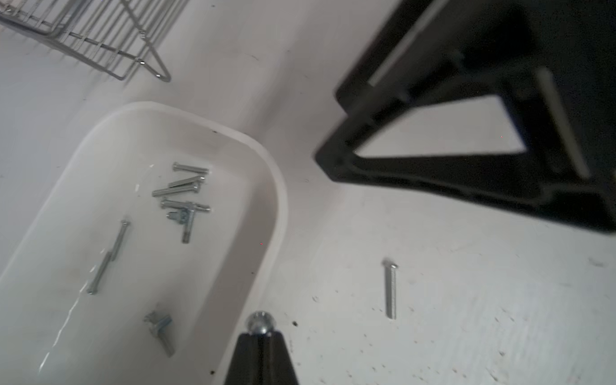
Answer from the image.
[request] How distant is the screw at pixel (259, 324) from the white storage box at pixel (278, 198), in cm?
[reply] Estimated: 8.1 centimetres.
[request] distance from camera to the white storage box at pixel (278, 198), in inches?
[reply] Close to 6.8 inches.
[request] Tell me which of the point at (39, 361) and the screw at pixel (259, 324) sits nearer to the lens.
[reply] The screw at pixel (259, 324) is closest.
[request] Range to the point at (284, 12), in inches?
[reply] About 11.5 inches.
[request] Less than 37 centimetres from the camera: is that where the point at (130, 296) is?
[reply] Yes.
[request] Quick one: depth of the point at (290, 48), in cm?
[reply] It's about 28.0 centimetres away.
